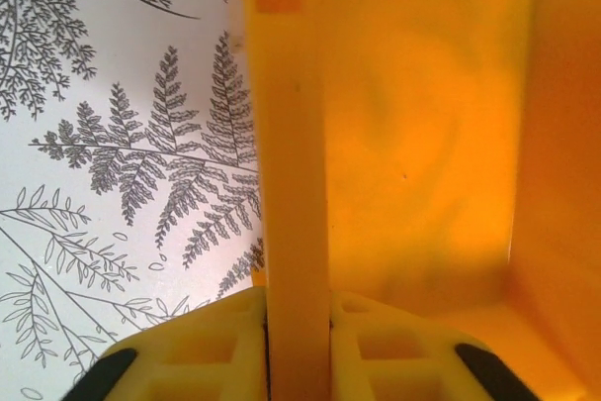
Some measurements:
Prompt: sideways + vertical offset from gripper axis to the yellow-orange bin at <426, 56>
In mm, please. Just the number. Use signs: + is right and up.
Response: [47, 47]

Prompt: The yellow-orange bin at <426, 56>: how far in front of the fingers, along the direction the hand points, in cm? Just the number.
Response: 7

